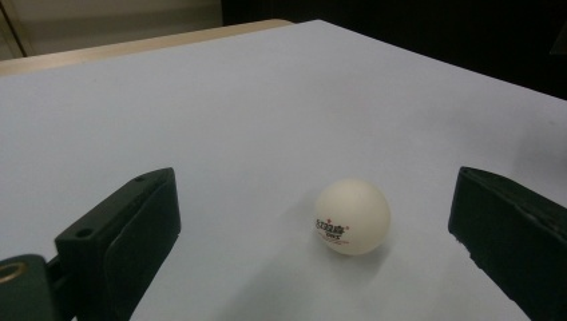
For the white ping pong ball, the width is 3.7 centimeters.
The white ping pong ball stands 3.8 centimeters high.
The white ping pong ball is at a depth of 13.8 centimeters.
